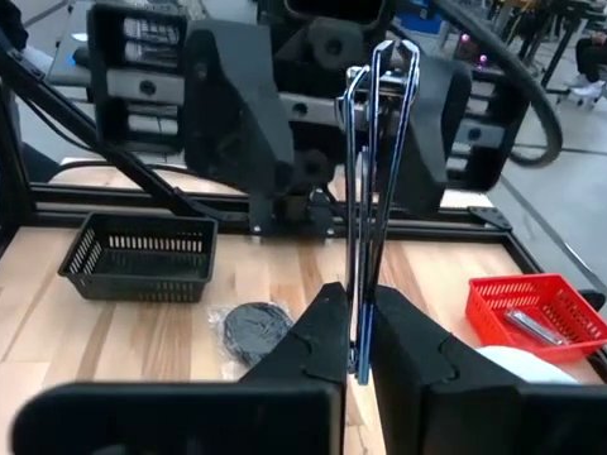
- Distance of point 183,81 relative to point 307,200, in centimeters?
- 45.2cm
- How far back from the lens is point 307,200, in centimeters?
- 60.1cm
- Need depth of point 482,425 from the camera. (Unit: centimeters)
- 4.3cm
